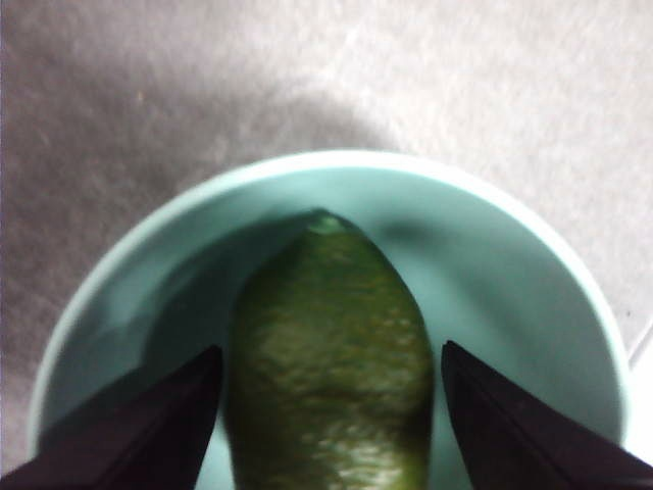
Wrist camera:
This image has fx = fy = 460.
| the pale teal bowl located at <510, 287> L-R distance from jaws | right 0.04 metres |
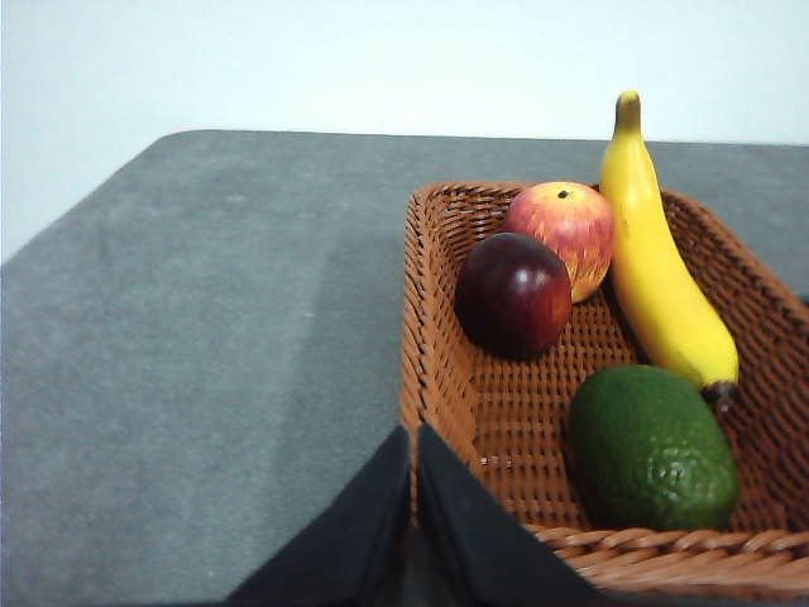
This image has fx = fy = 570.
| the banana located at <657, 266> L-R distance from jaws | right 0.14 metres |
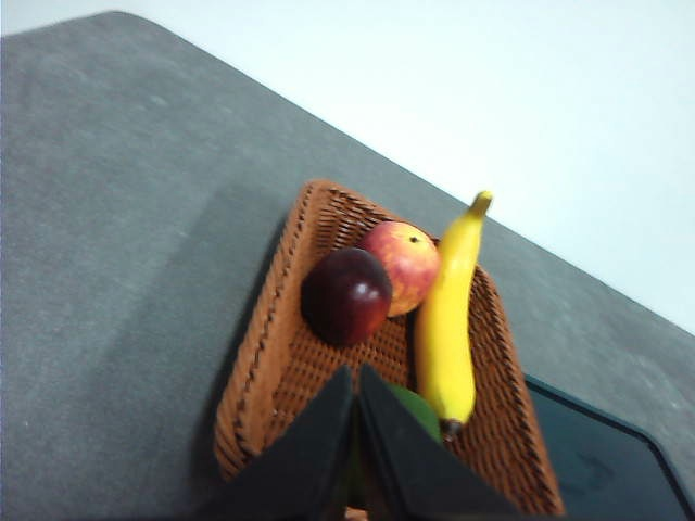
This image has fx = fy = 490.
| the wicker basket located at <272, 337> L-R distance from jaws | left 0.04 metres |
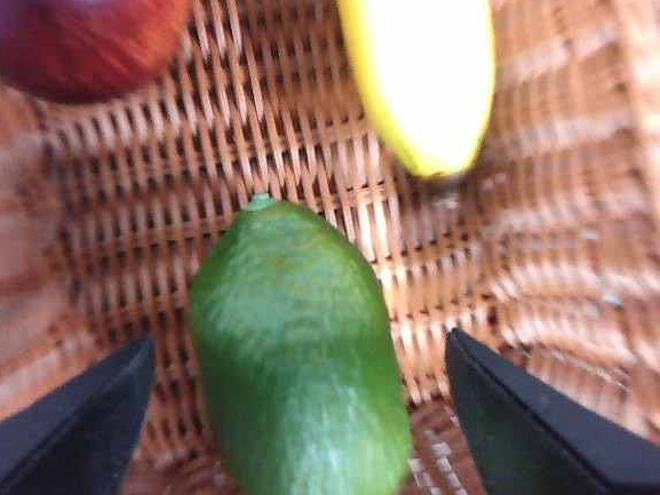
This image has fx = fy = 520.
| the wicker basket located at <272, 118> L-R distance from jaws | left 0.01 metres |
